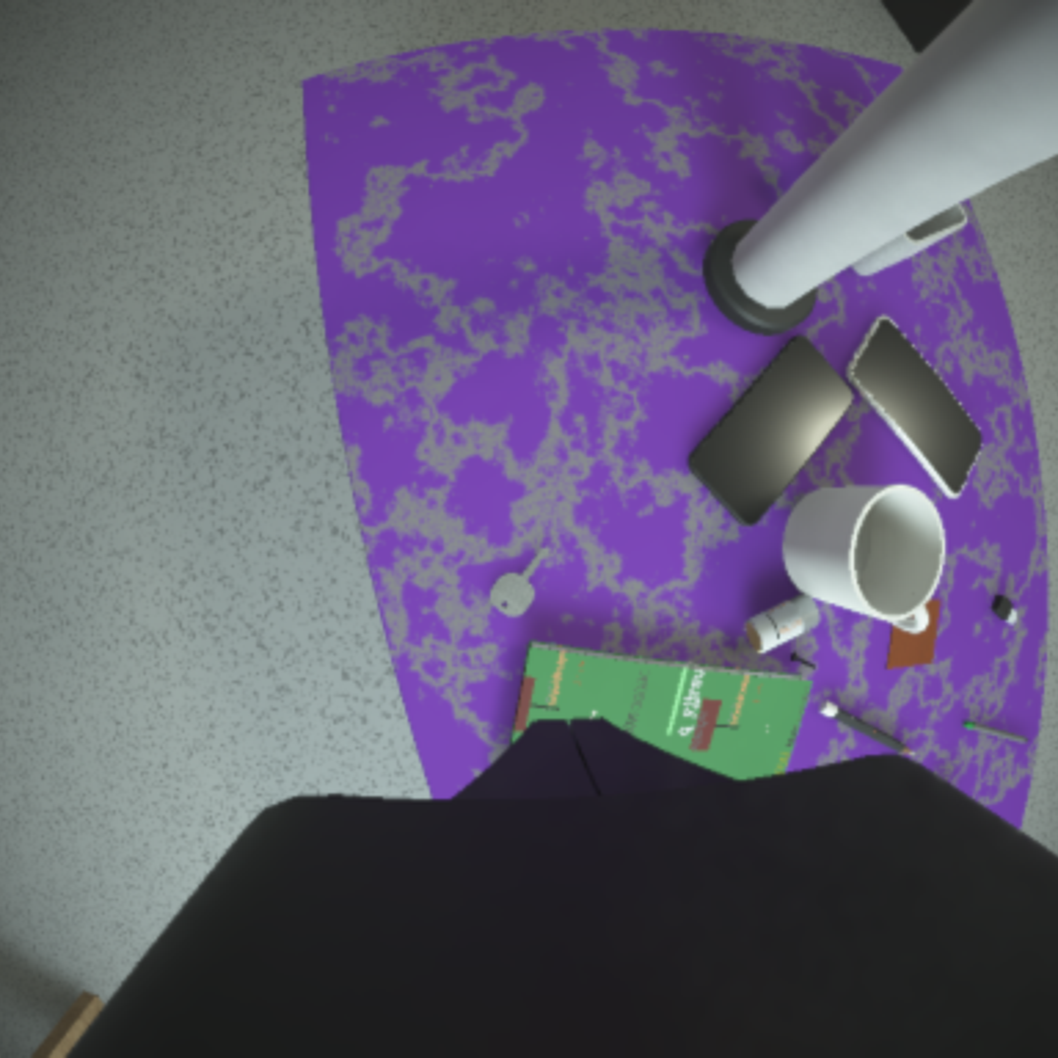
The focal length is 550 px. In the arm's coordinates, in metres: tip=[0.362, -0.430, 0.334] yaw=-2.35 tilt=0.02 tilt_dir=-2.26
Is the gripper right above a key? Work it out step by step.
Key: pixel (516, 588)
Going straight down, the gripper lands at: (524, 575)
Error right in the picture ≈ -0.005 m
Error up in the picture ≈ -0.008 m
Picture right, in the arm's axes = (cos(yaw), sin(yaw)) = (cos(-2.35), sin(-2.35)) = (-0.703, -0.711)
Picture up, in the arm's axes = (-sin(yaw), cos(yaw)) = (0.711, -0.703)
Move = error right · picture right + error up · picture up = -0.005 · (-0.703, -0.711) + (-0.008) · (0.711, -0.703) = (-0.002, 0.009) m
Target = tip + move = (0.362, -0.430) + (-0.002, 0.009) = (0.360, -0.421) m
Length of the move = √((-0.002)² + 0.009²) = 0.009 m
Lined up (within 0.02 m)? 0.009 < 0.02, so yes
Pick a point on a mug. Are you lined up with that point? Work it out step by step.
Mug: pixel (883, 549)
Going straight down, the gripper lands at: (524, 575)
Error right in the picture ≈ 0.272 m
Error up in the picture ≈ 0.010 m
Picture right, in the arm's axes = (cos(yaw), sin(yaw)) = (cos(-2.35), sin(-2.35)) = (-0.703, -0.711)
Picture up, in the arm's axes = (-sin(yaw), cos(yaw)) = (0.711, -0.703)
Move = error right · picture right + error up · picture up = 0.272 · (-0.703, -0.711) + 0.010 · (0.711, -0.703) = (-0.184, -0.200) m
Target = tip + move = (0.362, -0.430) + (-0.184, -0.200) = (0.178, -0.630) m
Length of the move = √((-0.184)² + (-0.200)²) = 0.272 m
Lined up (within 0.02 m)? 0.272 ≥ 0.02, so no
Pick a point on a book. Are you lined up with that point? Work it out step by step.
Book: pixel (670, 703)
Going straight down, the gripper lands at: (524, 575)
Error right in the picture ≈ 0.098 m
Error up in the picture ≈ -0.090 m
Picture right, in the arm's axes = (cos(yaw), sin(yaw)) = (cos(-2.35), sin(-2.35)) = (-0.703, -0.711)
Picture up, in the arm's axes = (-sin(yaw), cos(yaw)) = (0.711, -0.703)
Move = error right · picture right + error up · picture up = 0.098 · (-0.703, -0.711) + (-0.090) · (0.711, -0.703) = (-0.133, -0.006) m
Target = tip + move = (0.362, -0.430) + (-0.133, -0.006) = (0.229, -0.436) m
Length of the move = √((-0.133)² + (-0.006)²) = 0.133 m
Lined up (within 0.02 m)? 0.133 ≥ 0.02, so no
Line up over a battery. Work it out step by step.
Battery: pixel (783, 624)
Going straight down, the gripper lands at: (524, 575)
Error right in the picture ≈ 0.178 m
Error up in the picture ≈ -0.038 m
Picture right, in the arm's axes = (cos(yaw), sin(yaw)) = (cos(-2.35), sin(-2.35)) = (-0.703, -0.711)
Picture up, in the arm's axes = (-sin(yaw), cos(yaw)) = (0.711, -0.703)
Move = error right · picture right + error up · picture up = 0.178 · (-0.703, -0.711) + (-0.038) · (0.711, -0.703) = (-0.152, -0.100) m
Target = tip + move = (0.362, -0.430) + (-0.152, -0.100) = (0.210, -0.530) m
Length of the move = √((-0.152)² + (-0.100)²) = 0.182 m
Lined up before moving (within 0.02 m)? 0.182 ≥ 0.02, so no
